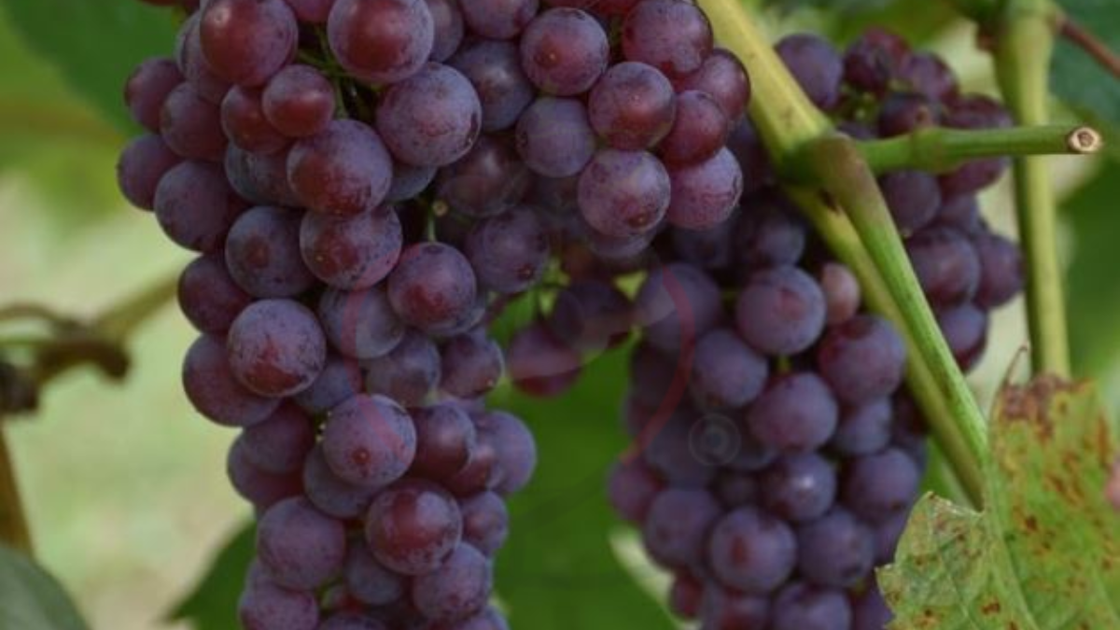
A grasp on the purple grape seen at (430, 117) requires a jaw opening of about 1.6cm.
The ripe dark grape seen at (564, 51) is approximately 1.4cm in width.
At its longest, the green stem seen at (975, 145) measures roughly 4.0cm.
